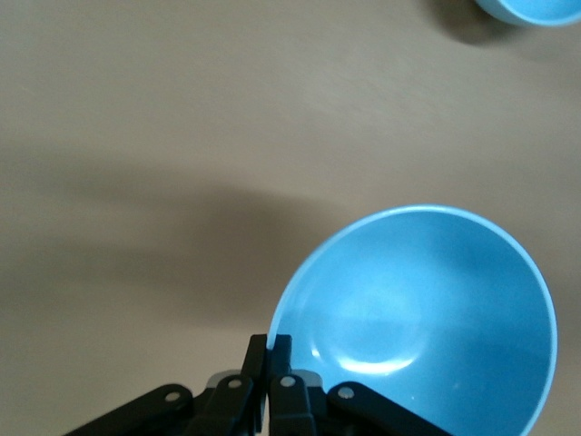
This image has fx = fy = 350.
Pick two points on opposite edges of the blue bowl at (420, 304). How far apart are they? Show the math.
True span ≈ 12.3 cm
Edges: (299, 268), (555, 355)
Span in the image = √((555 − 299)² + (355 − 268)²) = 270 px
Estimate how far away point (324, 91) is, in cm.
30.8
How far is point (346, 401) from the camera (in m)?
0.105
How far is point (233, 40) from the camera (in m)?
0.288
